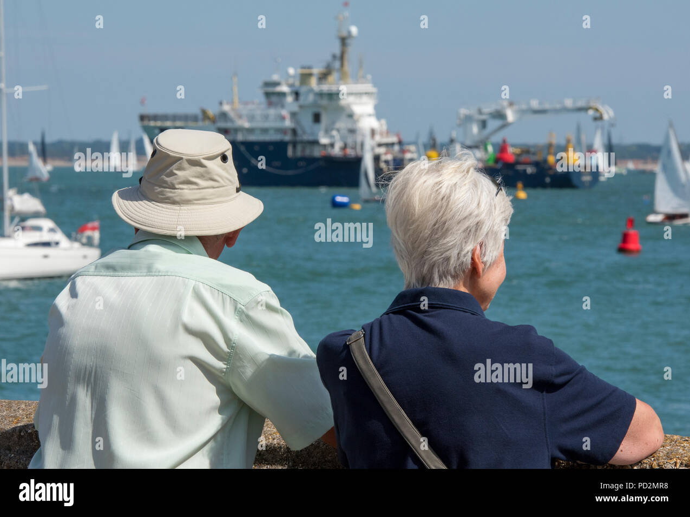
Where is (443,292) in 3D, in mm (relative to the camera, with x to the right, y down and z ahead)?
(168, 59, 1491)

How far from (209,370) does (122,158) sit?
980 centimetres

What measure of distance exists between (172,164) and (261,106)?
62632 mm

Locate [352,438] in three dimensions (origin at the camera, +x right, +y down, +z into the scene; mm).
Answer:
(13, 309, 1496)

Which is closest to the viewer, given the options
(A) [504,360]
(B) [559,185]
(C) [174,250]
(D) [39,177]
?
(A) [504,360]

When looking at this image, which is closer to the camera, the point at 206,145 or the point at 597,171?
the point at 206,145

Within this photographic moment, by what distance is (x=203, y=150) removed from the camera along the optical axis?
1.67 meters

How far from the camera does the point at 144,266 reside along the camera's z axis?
1.57 m

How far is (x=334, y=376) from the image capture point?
1508mm

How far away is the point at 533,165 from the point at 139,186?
2513 inches

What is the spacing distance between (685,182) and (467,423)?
37931 millimetres

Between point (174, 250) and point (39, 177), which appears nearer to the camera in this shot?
point (174, 250)

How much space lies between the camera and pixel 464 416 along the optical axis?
1414 millimetres

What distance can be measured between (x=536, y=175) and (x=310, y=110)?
17172 millimetres

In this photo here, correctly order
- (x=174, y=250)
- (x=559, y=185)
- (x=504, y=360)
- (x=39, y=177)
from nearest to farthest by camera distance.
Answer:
(x=504, y=360) → (x=174, y=250) → (x=39, y=177) → (x=559, y=185)

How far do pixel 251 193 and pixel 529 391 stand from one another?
60.7m

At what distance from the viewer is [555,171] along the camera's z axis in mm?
63586

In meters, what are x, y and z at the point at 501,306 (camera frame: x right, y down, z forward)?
(3.83, 1.19, 21.41)

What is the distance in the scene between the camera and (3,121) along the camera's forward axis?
23236 millimetres

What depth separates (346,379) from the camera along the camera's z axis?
1.49 meters

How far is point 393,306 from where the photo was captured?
1521mm
